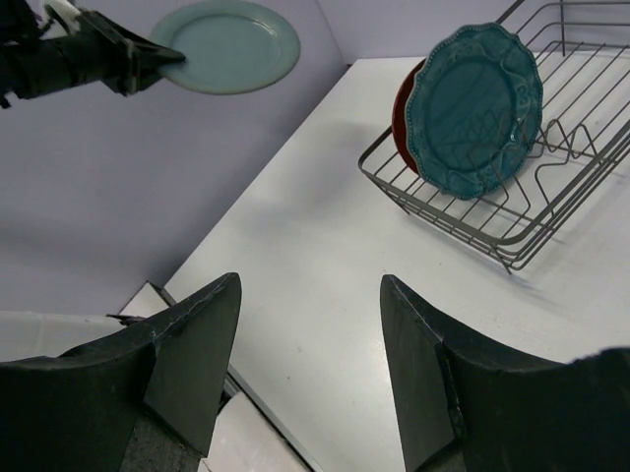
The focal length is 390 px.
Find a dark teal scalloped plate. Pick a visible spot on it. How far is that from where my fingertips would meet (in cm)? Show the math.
Where the fingertips would meet: pixel (308, 282), depth ≈ 14.9 cm
Dark teal scalloped plate: pixel (473, 108), depth ≈ 47.4 cm
Forward = object depth - fingertip depth = 47.4 - 14.9 = 32.5 cm
Right of the fingertips ≈ 19.1 cm
Down from the fingertips ≈ -17.3 cm
Distance = sqrt(forward^2 + right^2 + down^2) = sqrt(32.5^2 + 19.1^2 + (-17.3)^2) = 41.5 cm
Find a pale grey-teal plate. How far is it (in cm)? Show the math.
Pixel: (239, 46)
Edge pixels: (169, 47), (299, 47)
Size in pixels = 299 - 169 = 130 px
Physical size ≈ 19.0 cm
Distance from the camera = focal length * physical size / size in pixels = 390 * 19.0 / 130 = 57.0 cm
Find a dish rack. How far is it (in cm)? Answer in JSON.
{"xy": [583, 54], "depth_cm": 57.7}
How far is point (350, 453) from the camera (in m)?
0.42
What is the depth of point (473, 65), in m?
0.45
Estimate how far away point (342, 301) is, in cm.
54.6
